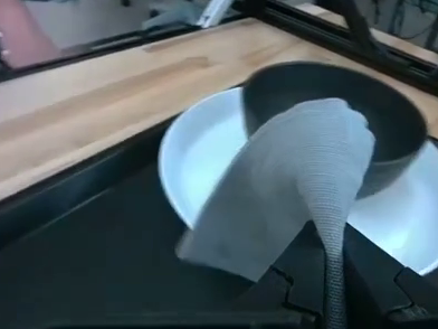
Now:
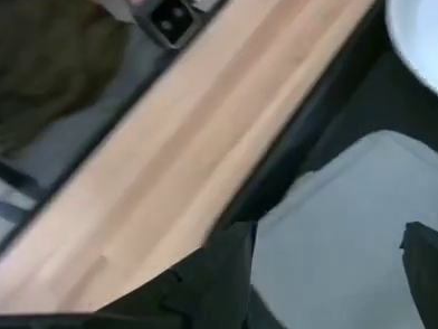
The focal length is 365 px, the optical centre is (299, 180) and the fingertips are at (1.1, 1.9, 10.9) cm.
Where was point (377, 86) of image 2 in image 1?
[134, 188]
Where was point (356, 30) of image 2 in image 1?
[134, 138]
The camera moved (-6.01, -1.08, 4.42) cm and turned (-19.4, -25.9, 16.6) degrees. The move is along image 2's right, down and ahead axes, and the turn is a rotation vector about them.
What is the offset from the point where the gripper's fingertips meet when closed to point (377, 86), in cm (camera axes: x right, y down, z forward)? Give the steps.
Same point in image 1: (134, 188)
Lens distortion: small
Without the rotation = (134, 188) rotated by (19.4, 25.9, -16.6) degrees = (297, 87)
Shift in x = 297 - 377 = -80 px
Pixels from centre = 297 - 299 = -2 px
Depth = (focal length * move right - pixels from centre * move ahead) / shift = (365 * (-6.01) - (-2) * 4.42) / (-80) = (-2193.65 - (-8.84)) / (-80) = -2184.81 / (-80) = 27.3 cm
Right of the camera = (x - centre x) * depth / focal length = (377 - 299) * 27.3 / 365 = 5.8 cm
Down from the camera = (y - centre y) * depth / focal length = (86 - 180) * 27.3 / 365 = -7.0 cm
From the fingertips = (right, down, depth) - fingertips = (5.8, -7.0, 27.3) - (1.1, 1.9, 10.9) = (4.7, -8.9, 16.4) cm
Between the fingers? no
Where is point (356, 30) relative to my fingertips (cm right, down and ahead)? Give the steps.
Same point in image 1: (134, 138)
Lens distortion: small
Without the rotation = (134, 138) rotated by (19.4, 25.9, -16.6) degrees = (280, 40)
Shift in x = 280 - 356 = -76 px
Pixels from centre = 280 - 299 = -19 px
Depth = (focal length * move right - pixels from centre * move ahead) / shift = (365 * (-6.01) - (-19) * 4.42) / (-76) = (-2193.65 - (-83.98)) / (-76) = -2109.67 / (-76) = 27.8 cm
Right of the camera = (x - centre x) * depth / focal length = (356 - 299) * 27.8 / 365 = 4.3 cm
Down from the camera = (y - centre y) * depth / focal length = (30 - 180) * 27.8 / 365 = -11.4 cm
From the fingertips = (right, down, depth) - fingertips = (4.3, -11.4, 27.8) - (1.1, 1.9, 10.9) = (3.2, -13.3, 16.9) cm
Between the fingers? no
